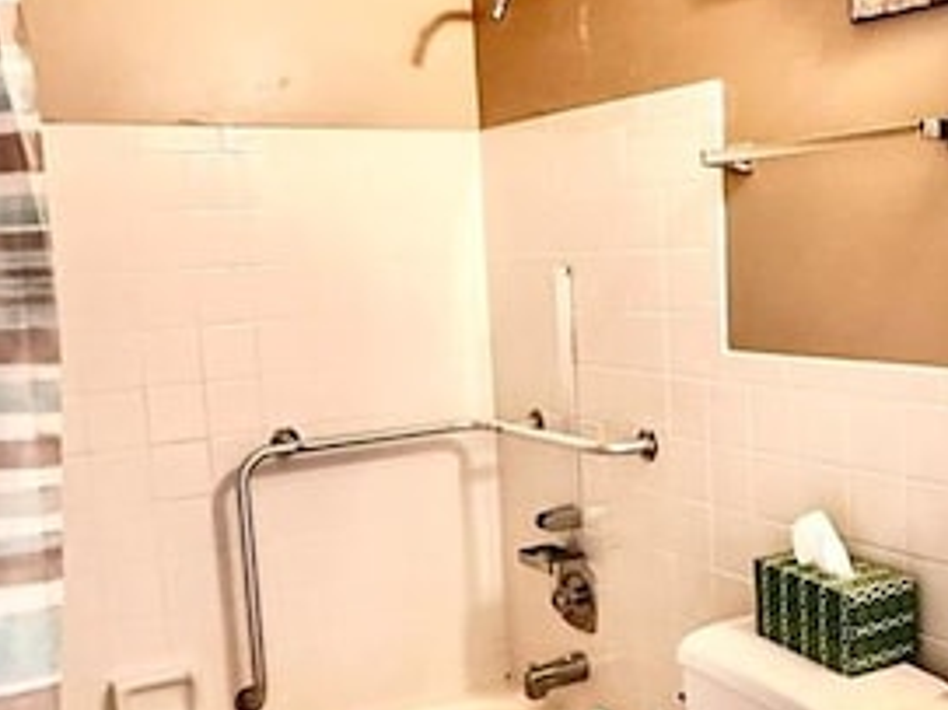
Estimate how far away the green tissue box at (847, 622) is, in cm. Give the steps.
Edge pixels: (753, 615), (921, 615)
True span ≈ 22.6 cm
Apparent span = 921 − 753 = 168 px
Focal length ≈ 1180 px
Distance = focal length × true span ÷ apparent span = 1180 × 22.6 ÷ 168 = 158.7 cm
